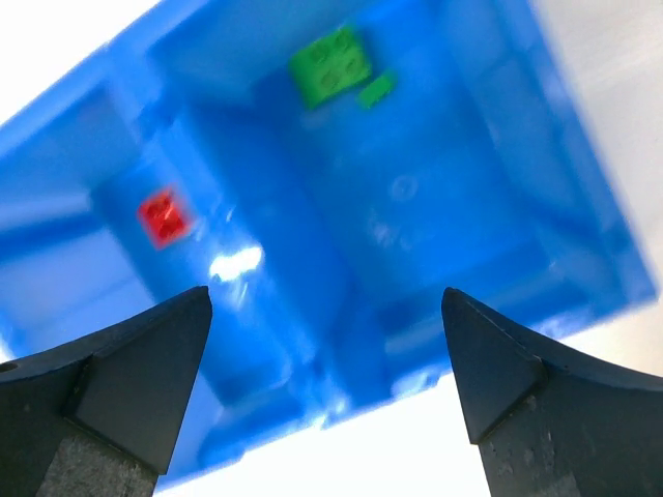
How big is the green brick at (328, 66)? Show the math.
True size ≈ 4.6 cm
Edge pixels: (297, 84), (362, 48)
Apparent size = √((362 - 297)² + (84 - 48)²) = 74 px
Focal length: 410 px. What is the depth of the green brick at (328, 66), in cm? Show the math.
Depth = focal length · true size / apparent size = 410 · 4.6 / 74 = 25.5 cm
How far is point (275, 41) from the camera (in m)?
0.227
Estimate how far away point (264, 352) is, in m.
0.323
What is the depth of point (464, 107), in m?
0.257
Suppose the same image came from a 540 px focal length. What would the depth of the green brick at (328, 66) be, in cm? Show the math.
Depth = focal length · true size / apparent size = 540 · 4.6 / 74 = 33.6 cm
